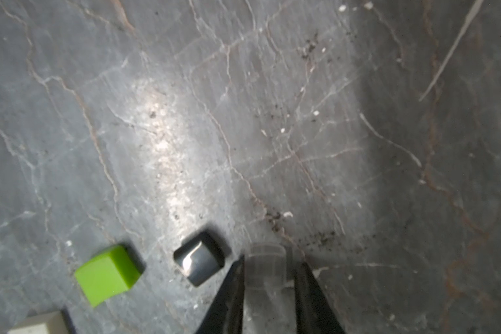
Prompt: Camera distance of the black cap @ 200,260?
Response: Roughly 0.091 meters.

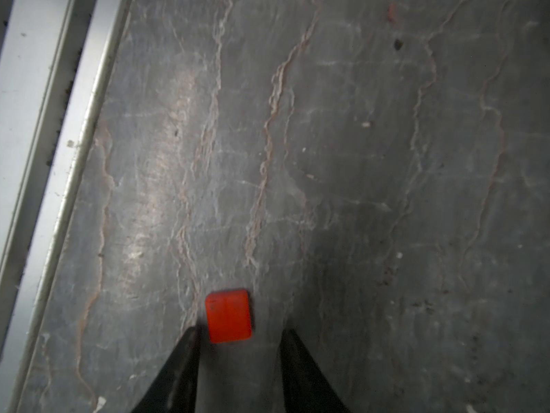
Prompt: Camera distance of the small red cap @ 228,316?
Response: Roughly 0.091 meters.

